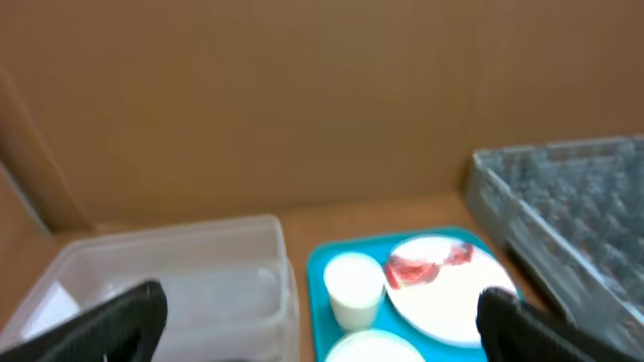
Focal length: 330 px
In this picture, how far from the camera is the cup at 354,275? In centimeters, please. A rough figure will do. 42 centimeters.
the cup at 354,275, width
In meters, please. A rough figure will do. 0.07 meters.
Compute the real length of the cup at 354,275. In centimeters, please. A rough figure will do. 10 centimeters.
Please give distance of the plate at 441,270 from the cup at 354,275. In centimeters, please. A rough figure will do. 14 centimeters.
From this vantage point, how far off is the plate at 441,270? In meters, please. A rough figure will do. 0.48 meters.
